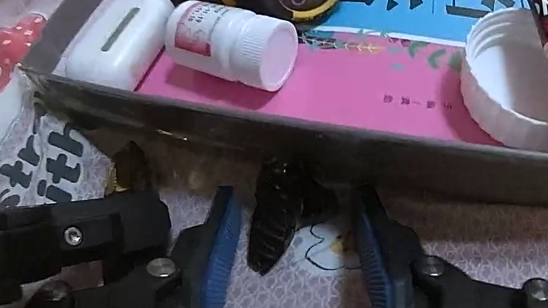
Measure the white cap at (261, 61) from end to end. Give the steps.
Real span ~ 2.4 cm
Opposite edges: (254, 86), (274, 18)
Span in the image = sqrt((274 - 254)**2 + (86 - 18)**2) = 71 px
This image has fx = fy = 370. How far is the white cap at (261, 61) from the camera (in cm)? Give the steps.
Depth = focal length * real span / span in the image = 370 * 2.4 / 71 = 12.5 cm
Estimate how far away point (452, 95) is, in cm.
12.1
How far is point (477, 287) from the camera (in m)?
0.072
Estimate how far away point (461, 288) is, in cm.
6.8
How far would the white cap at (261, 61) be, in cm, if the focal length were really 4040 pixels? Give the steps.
Depth = focal length * real span / span in the image = 4040 * 2.4 / 71 = 136.6 cm
